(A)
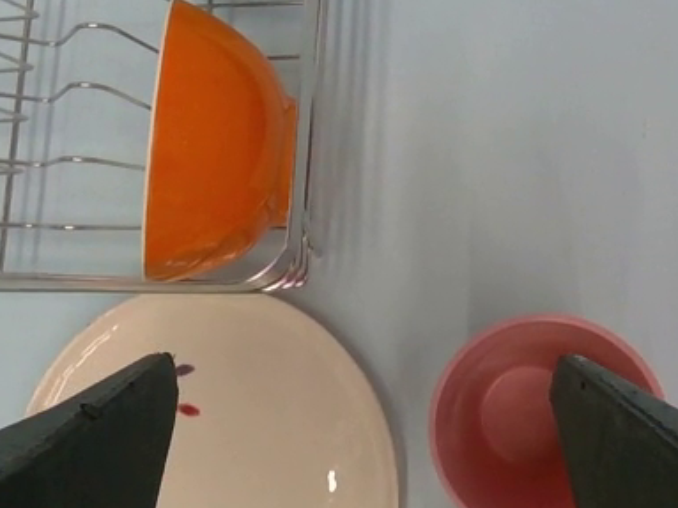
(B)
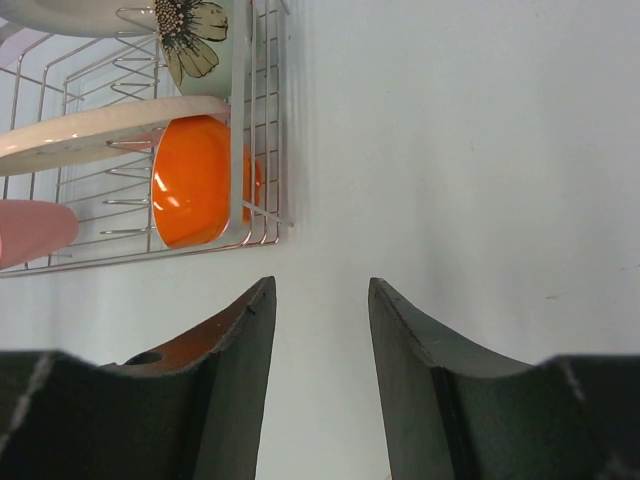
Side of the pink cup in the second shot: left.
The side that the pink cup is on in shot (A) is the right.
